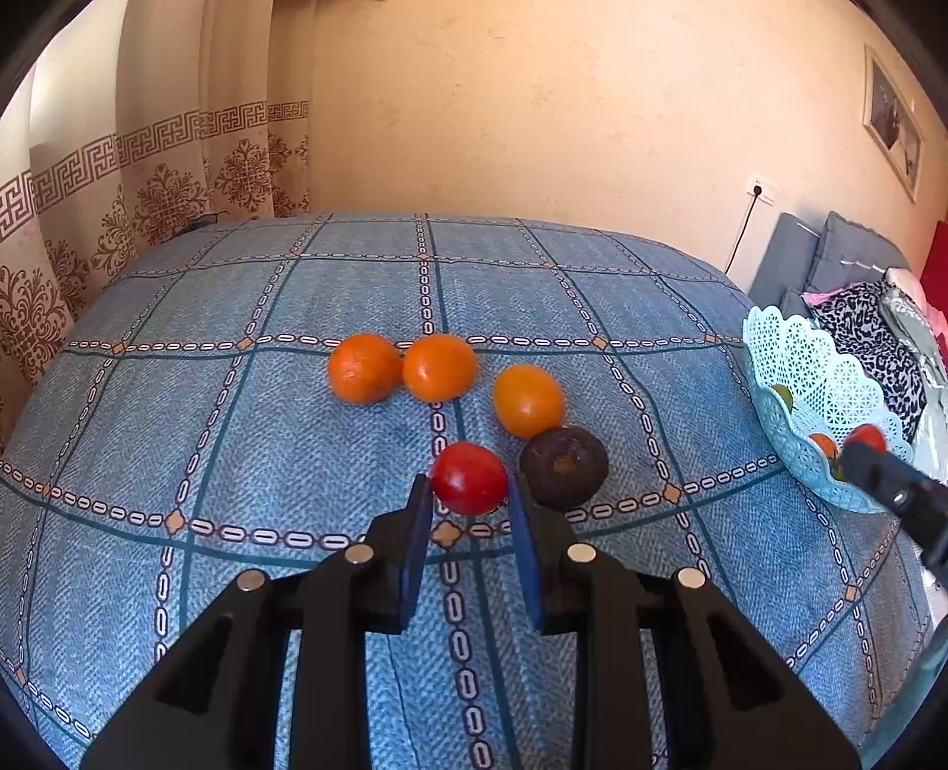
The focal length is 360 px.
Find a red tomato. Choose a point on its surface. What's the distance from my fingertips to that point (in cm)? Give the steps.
Where the fingertips would meet: at (469, 486), depth ~ 13.1 cm
Red tomato: at (469, 479), depth ~ 11.6 cm
Forward = object depth - fingertip depth = 11.6 - 13.1 = -1.5 cm
Right of the fingertips ~ 0.0 cm
Down from the fingertips ~ -0.6 cm
Distance = sqrt(forward**2 + right**2 + down**2) = sqrt((-1.5)**2 + 0.0**2 + (-0.6)**2) = 1.6 cm
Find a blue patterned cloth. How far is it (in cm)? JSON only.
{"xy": [249, 426], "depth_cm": 16.4}
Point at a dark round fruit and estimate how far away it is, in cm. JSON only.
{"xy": [564, 468], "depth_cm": 15.4}
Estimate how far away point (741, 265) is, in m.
1.102
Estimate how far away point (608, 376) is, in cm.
23.4
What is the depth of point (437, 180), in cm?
89.8
